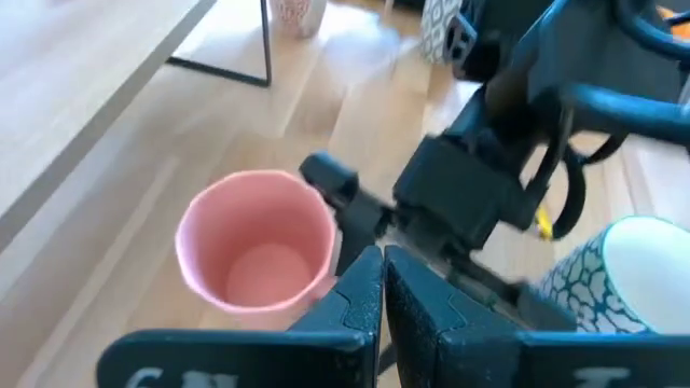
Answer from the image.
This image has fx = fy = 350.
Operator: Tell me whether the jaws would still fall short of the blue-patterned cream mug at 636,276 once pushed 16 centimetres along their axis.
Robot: no
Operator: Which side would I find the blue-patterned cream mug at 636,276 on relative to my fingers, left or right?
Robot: I'd say right.
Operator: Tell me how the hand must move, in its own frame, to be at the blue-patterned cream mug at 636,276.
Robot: Shift 16.3 centimetres right, 6.0 centimetres down and 8.3 centimetres forward.
